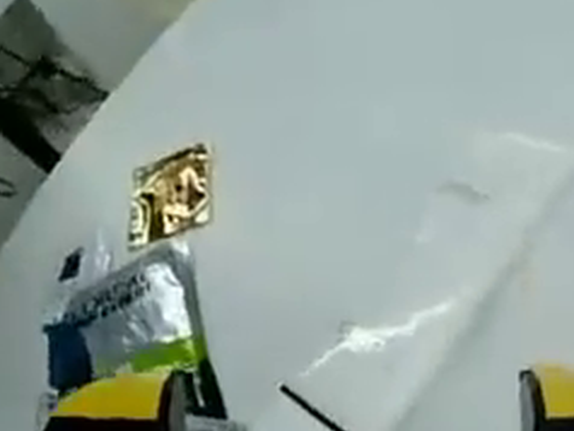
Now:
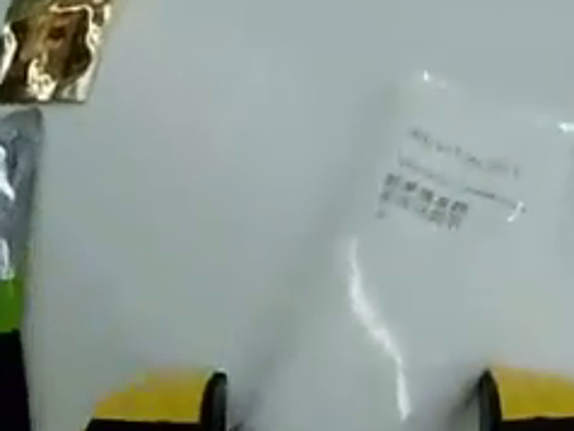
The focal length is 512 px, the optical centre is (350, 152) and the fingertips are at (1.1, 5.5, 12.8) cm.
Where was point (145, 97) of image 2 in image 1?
[257, 217]
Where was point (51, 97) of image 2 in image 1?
[186, 226]
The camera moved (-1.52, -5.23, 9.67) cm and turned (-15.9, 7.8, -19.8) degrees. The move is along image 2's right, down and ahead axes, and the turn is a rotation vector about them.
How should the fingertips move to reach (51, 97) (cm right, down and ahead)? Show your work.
Match in image 1: (186, 226)
Lens distortion: too large to triangulate
Depth by eye ≈ 16.6 cm
Right of the camera ≈ -11.1 cm
Down from the camera ≈ -2.1 cm
Offset = (right, down, depth) - fingertips = (-11.1, -2.1, 16.6) - (1.1, 5.5, 12.8) = (-12.2, -7.6, 3.8) cm
Would closing now pinch that exact spot? no
